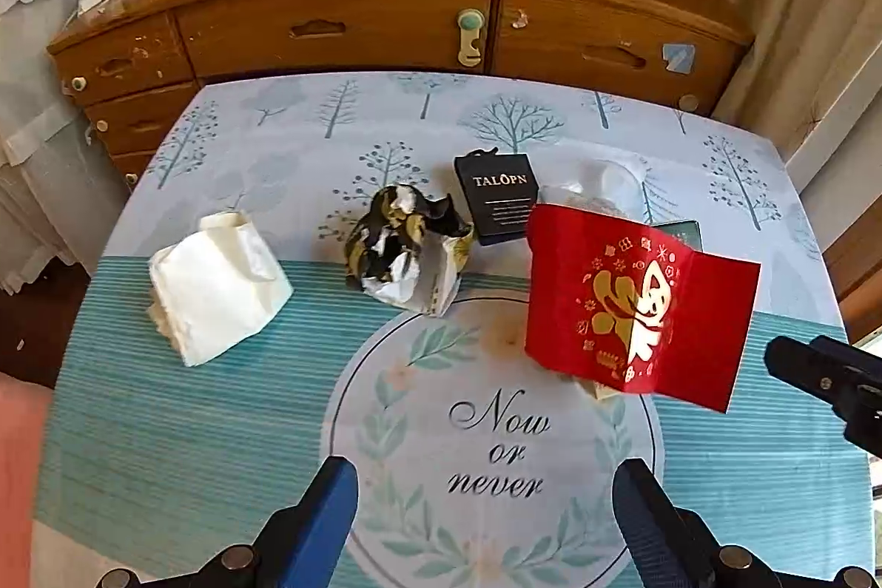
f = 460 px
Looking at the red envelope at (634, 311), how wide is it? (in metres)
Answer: 0.089
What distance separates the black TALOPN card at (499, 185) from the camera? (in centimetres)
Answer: 32.6
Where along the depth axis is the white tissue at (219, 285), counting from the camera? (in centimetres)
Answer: 24.1
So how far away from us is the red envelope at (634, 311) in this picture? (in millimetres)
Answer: 232
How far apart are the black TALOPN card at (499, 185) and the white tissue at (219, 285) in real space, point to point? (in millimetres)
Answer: 209
